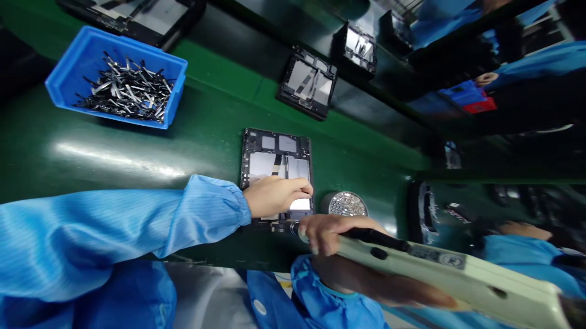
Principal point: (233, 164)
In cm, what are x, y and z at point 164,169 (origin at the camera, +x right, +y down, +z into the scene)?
(-10.7, 1.1, 22.4)

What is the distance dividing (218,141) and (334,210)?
1.005 ft

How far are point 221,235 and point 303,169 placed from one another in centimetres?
22.4

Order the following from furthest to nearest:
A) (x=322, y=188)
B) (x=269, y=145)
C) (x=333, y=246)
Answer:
(x=322, y=188), (x=269, y=145), (x=333, y=246)

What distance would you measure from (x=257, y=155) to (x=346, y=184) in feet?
0.857

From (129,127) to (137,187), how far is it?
0.127m

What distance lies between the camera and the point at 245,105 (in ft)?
0.998

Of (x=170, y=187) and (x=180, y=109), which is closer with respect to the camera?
(x=170, y=187)

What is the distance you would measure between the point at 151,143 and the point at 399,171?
2.194 ft

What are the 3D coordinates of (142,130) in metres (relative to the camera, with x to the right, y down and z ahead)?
(-0.147, -0.073, 0.233)

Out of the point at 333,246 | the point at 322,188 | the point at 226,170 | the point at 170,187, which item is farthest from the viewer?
the point at 322,188

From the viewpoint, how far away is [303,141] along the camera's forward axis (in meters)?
0.310

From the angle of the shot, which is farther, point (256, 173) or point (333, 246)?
point (256, 173)

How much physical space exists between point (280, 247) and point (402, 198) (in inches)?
17.66

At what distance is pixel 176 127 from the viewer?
0.247 metres

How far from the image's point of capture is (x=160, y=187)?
0.220m

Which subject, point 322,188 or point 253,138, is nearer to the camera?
point 253,138

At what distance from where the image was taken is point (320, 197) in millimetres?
319

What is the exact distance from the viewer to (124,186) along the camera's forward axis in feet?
0.702

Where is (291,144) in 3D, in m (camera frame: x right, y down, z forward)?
(0.121, -0.055, 0.300)

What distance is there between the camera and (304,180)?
209 mm

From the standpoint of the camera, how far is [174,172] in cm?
22.8

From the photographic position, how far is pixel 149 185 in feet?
0.716
